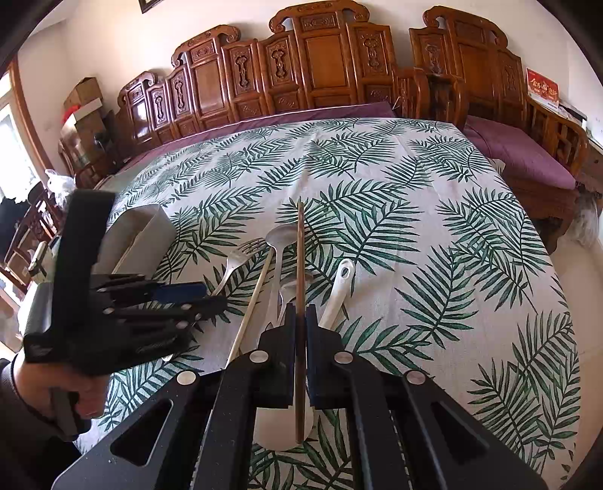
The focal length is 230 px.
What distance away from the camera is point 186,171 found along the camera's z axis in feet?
1.593

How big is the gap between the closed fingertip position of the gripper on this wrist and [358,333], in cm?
7.1

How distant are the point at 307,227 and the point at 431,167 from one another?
234mm

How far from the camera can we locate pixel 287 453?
0.396ft

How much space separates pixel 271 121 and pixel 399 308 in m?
1.057

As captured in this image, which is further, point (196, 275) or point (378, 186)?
point (378, 186)

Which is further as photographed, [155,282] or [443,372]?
[155,282]

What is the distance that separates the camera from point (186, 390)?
5.9cm

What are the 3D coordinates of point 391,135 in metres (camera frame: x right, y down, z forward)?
(0.188, -0.244, 0.406)

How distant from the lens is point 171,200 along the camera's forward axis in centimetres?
39.9

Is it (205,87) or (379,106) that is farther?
(205,87)

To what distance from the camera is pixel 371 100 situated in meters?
0.926

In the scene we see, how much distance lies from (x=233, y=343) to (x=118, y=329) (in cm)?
10.6

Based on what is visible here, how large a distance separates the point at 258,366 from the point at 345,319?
125 mm

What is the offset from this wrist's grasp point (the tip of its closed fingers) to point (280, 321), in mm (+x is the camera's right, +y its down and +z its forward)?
(-18, 22, 66)

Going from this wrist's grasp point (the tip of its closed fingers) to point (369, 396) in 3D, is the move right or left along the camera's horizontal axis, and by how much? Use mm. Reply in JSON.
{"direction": "right", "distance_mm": 20}

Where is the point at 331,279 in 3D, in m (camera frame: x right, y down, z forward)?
(0.029, 0.023, 0.215)

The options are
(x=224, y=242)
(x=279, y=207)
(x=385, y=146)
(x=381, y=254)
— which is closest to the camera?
(x=381, y=254)

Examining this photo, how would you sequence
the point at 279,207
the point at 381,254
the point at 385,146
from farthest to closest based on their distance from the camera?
the point at 385,146
the point at 279,207
the point at 381,254

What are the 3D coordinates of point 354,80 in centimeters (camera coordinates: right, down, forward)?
(26.5, -85.3, 88.5)

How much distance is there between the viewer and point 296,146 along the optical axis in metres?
0.435

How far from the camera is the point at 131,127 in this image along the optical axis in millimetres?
1291

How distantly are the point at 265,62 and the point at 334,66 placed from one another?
1.203 ft

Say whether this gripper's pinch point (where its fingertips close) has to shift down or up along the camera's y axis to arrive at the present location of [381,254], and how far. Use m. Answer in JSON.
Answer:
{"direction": "up", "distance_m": 0.036}

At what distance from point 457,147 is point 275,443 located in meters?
0.533

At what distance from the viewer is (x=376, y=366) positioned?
0.506 ft

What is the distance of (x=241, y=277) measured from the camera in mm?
238
